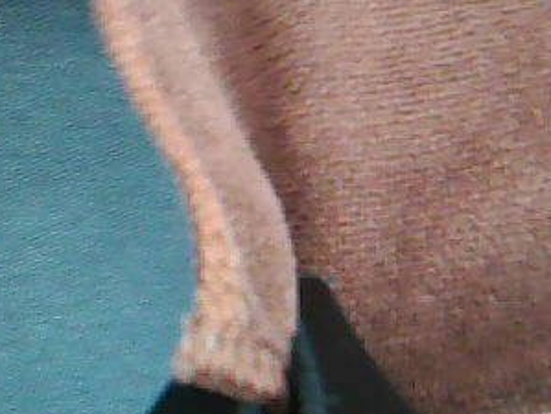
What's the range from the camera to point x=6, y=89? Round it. around 23 centimeters
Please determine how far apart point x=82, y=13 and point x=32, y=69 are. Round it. around 2 centimeters
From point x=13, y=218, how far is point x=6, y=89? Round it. around 4 centimeters
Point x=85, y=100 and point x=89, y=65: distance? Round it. around 1 centimeter
